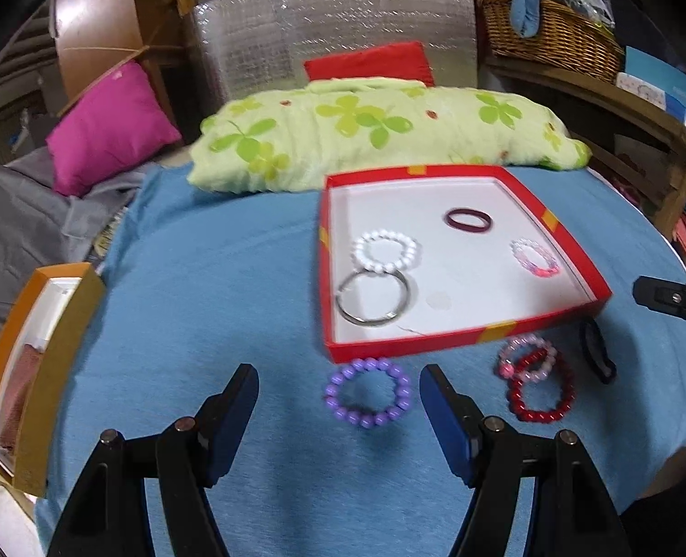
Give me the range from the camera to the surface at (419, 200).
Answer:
33.8 cm.
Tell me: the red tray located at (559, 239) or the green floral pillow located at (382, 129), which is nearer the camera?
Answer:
The red tray.
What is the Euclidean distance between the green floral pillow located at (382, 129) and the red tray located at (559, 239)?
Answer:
30.0 cm.
